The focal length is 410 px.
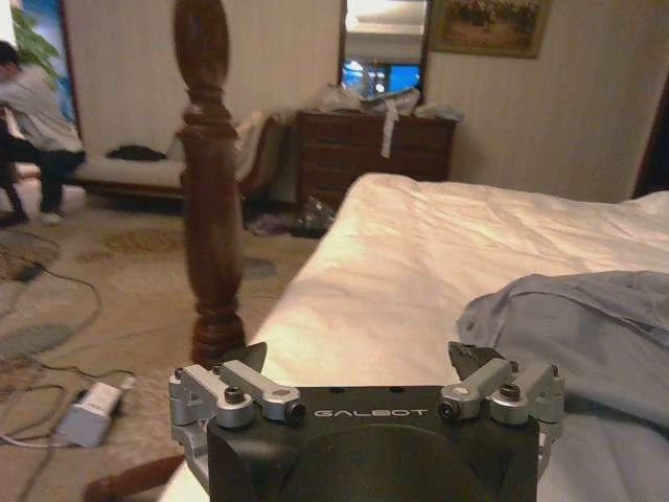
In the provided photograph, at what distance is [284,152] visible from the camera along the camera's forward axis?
3542 millimetres

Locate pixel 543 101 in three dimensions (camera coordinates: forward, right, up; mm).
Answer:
(3330, 1685, 1256)

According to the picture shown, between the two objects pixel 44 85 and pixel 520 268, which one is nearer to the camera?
pixel 520 268

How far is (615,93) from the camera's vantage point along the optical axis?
324.8 cm

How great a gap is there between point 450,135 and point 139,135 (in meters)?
2.789

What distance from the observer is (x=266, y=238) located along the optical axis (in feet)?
9.734

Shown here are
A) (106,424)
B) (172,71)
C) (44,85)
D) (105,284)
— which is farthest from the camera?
(172,71)

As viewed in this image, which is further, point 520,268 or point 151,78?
point 151,78

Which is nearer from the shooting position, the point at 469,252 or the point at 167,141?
the point at 469,252

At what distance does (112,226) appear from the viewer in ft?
9.820

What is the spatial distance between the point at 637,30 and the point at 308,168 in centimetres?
269.7

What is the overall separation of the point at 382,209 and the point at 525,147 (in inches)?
112.23

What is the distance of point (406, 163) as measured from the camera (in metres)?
3.106

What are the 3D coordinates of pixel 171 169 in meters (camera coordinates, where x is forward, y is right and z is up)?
(3.135, -1.248, 0.659)

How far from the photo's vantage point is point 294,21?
11.013ft

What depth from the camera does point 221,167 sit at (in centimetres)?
64.9

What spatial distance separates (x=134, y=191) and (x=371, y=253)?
2967 mm

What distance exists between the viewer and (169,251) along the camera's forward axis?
8.496ft

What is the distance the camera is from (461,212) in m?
1.180

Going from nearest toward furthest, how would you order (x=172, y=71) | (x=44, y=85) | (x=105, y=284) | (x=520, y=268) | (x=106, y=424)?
(x=520, y=268)
(x=106, y=424)
(x=105, y=284)
(x=44, y=85)
(x=172, y=71)

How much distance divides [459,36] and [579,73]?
997 mm

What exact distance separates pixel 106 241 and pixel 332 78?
7.119ft

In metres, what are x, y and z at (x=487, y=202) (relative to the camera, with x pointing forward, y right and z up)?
(1.339, 0.494, 0.176)
